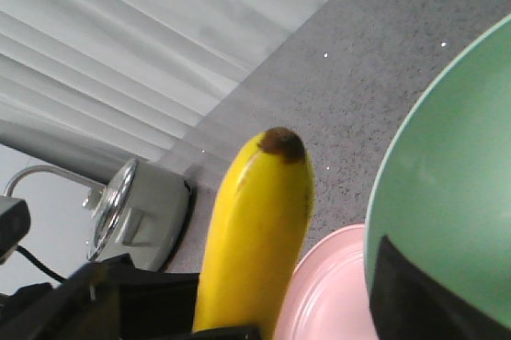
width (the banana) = 3.6 cm
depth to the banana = 15.8 cm
